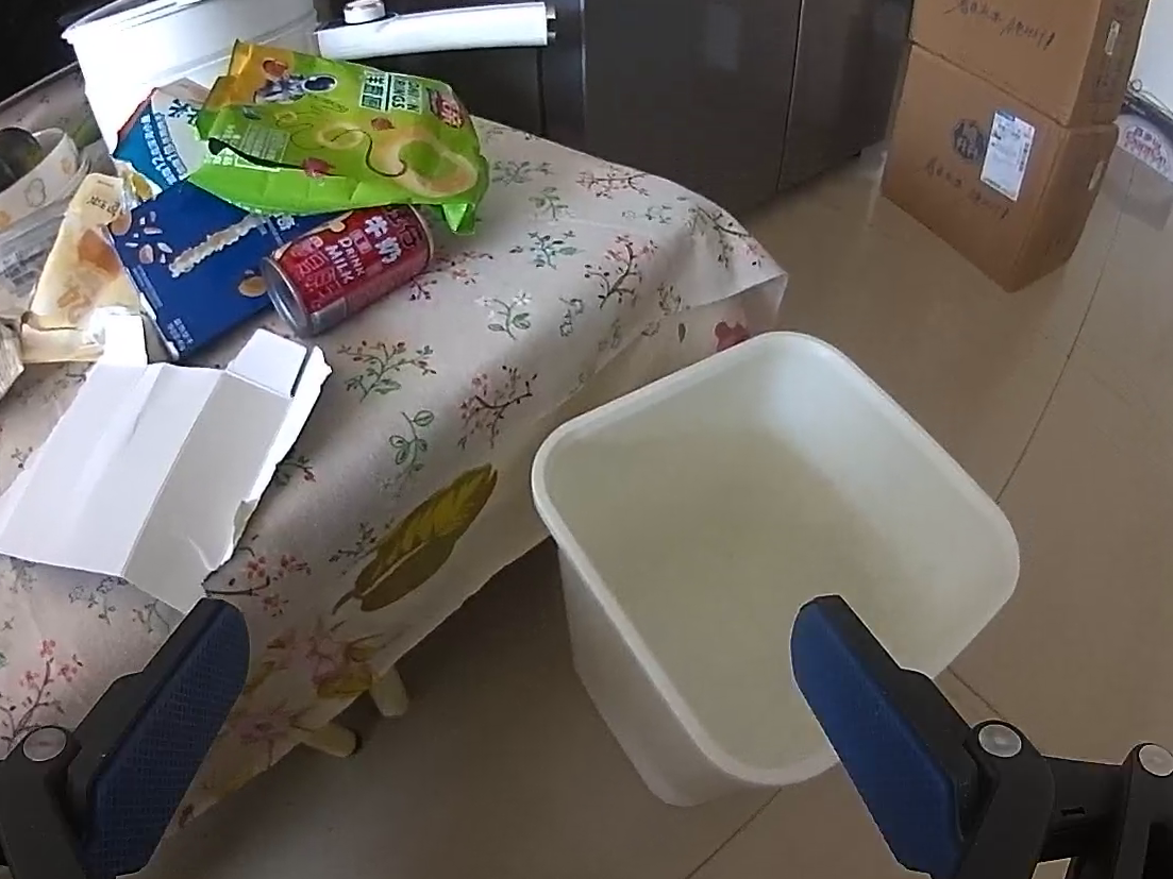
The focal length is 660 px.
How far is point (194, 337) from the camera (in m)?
0.329
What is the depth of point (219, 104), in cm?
32.0
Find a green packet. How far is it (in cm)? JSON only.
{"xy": [302, 136], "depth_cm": 33.1}
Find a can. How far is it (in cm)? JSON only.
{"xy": [325, 275], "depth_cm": 32.0}
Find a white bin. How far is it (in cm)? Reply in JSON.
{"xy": [763, 482], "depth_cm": 46.6}
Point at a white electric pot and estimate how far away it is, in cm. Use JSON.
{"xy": [160, 35], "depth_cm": 37.4}
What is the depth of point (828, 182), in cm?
105.1
